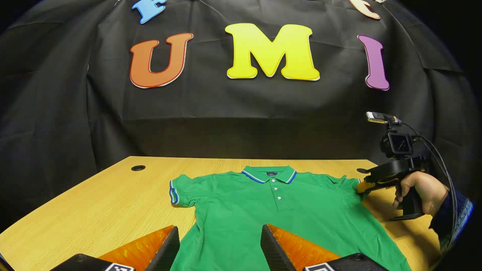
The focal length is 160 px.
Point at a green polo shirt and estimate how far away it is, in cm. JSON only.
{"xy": [284, 194], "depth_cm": 32.7}
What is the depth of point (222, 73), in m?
0.493
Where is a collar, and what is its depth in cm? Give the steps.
Position in the image: (255, 173)
Endpoints: (242, 173), (295, 175)
Apparent size = sqrt((295 - 242)^2 + (175 - 173)^2) = 53 px
True size ≈ 14.4 cm
Depth = focal length * true size / apparent size = 160 * 14.4 / 53 = 43.5 cm
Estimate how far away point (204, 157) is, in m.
0.594
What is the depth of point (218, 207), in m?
0.290
